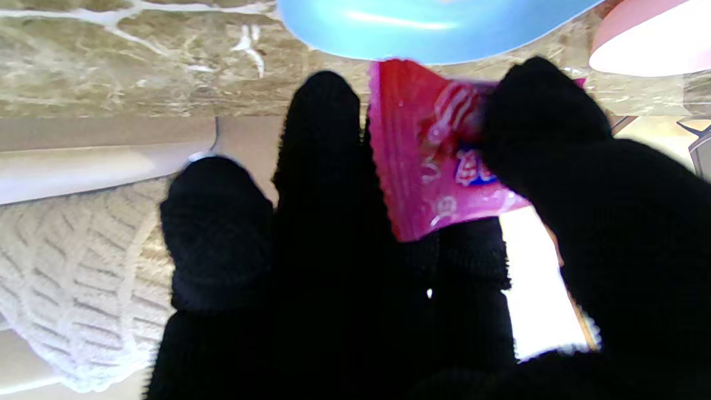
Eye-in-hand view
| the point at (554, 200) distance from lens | 6.1 cm |
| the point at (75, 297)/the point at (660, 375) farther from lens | The point at (75, 297) |
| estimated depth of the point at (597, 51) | 20.9 cm |
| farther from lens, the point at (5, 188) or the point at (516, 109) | The point at (5, 188) |
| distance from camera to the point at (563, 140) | 6.5 cm |
